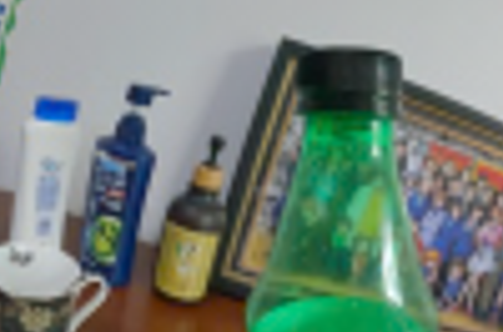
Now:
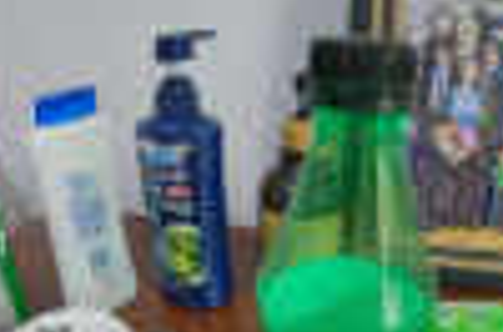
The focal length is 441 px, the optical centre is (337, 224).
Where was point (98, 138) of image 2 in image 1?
[70, 139]
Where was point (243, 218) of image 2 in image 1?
[146, 232]
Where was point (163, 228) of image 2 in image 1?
[96, 216]
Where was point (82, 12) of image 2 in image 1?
[69, 36]
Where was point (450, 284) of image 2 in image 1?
hidden
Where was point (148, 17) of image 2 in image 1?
[116, 59]
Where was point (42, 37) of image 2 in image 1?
[30, 43]
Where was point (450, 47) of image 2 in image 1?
hidden
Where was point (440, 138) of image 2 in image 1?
hidden
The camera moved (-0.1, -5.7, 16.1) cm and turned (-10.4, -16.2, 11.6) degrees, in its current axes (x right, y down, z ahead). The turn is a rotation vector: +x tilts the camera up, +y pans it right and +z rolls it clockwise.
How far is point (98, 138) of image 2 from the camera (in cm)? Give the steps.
Match in image 1: (70, 139)
Lens distortion: too large to triangulate
Depth by eye ≈ 31.8 cm
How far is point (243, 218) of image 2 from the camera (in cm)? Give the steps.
Match in image 1: (146, 232)
Lens distortion: too large to triangulate
Depth by eye ≈ 54.6 cm
